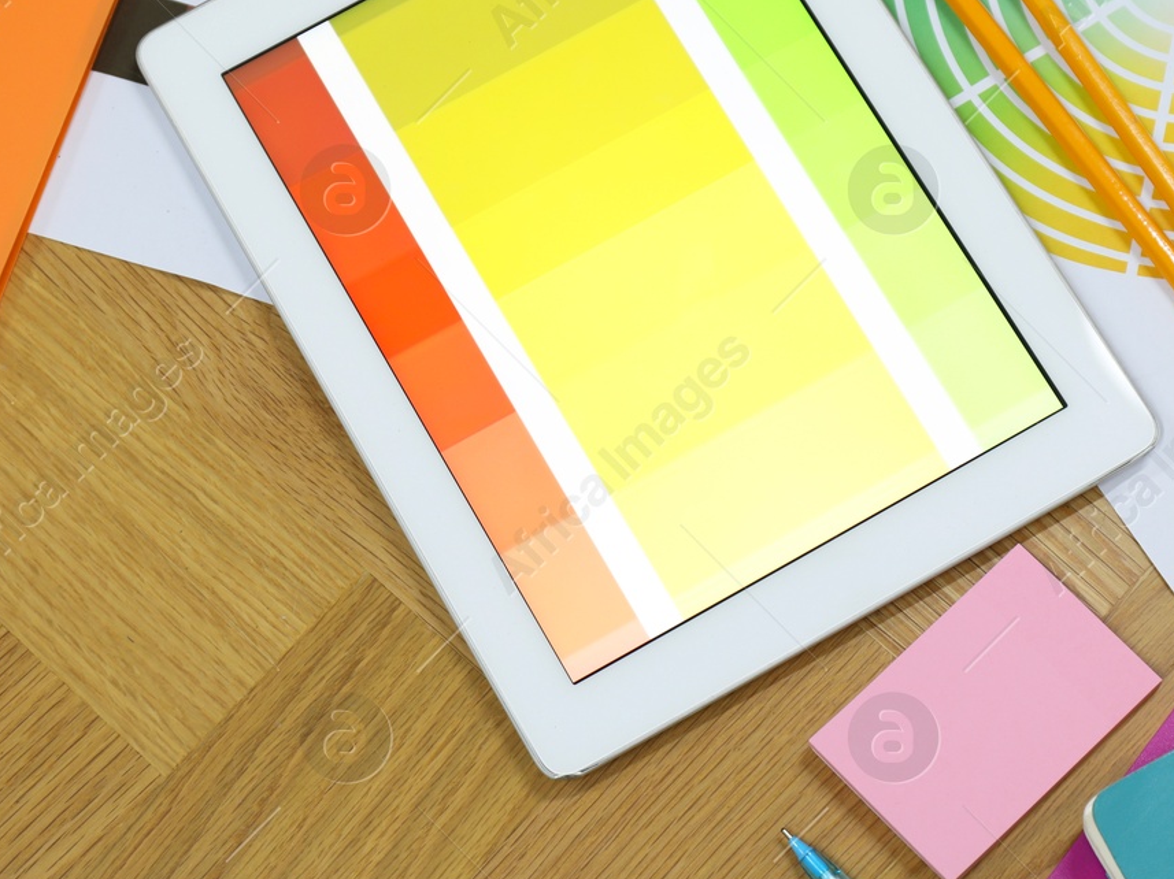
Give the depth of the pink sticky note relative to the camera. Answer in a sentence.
It's 0.469m away.
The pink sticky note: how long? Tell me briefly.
Estimated 0.079m.
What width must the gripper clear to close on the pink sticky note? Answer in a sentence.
It measures about 0.054m.
